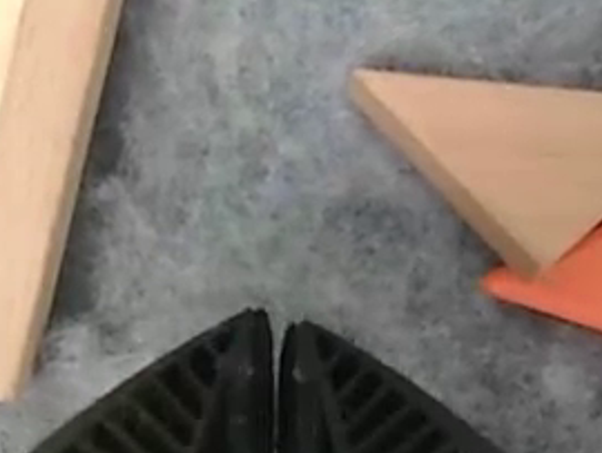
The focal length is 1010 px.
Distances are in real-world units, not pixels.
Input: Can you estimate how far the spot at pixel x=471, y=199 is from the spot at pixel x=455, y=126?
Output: 1.0 cm
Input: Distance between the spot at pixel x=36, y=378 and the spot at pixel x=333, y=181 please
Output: 4.8 cm
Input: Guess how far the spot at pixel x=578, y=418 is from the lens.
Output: 14.1 cm
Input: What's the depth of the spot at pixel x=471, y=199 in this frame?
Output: 12.6 cm
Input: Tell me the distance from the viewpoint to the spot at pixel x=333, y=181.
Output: 13.7 cm
